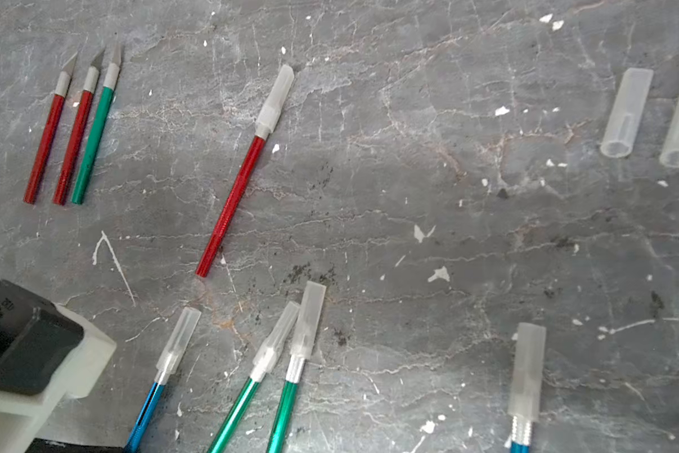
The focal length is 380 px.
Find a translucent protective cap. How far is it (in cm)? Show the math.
Location: (624, 120)
Edges: (613, 158), (640, 68)
Size in the image = √((640 - 613)² + (158 - 68)²) = 94 px
Actual size ≈ 4.4 cm
Distance from the camera = focal length · actual size / size in the image = 380 · 4.4 / 94 = 17.8 cm
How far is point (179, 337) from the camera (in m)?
0.25
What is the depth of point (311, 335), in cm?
21.2
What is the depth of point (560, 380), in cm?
17.4
